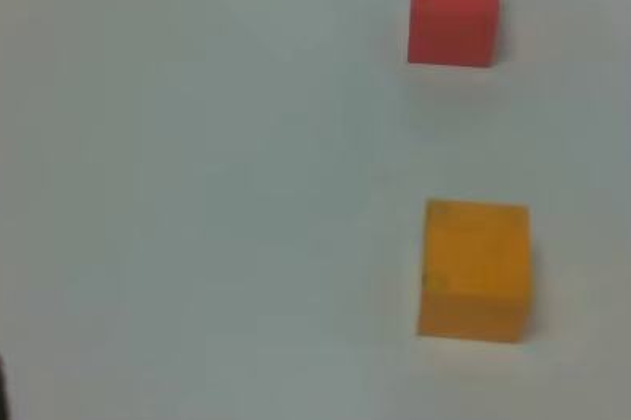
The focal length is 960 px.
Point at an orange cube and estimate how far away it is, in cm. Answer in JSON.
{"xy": [478, 268], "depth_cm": 35.7}
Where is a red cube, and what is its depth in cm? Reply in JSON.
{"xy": [454, 3], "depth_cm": 43.9}
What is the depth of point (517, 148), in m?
0.44
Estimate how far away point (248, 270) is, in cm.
39.6
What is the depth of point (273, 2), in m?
0.49
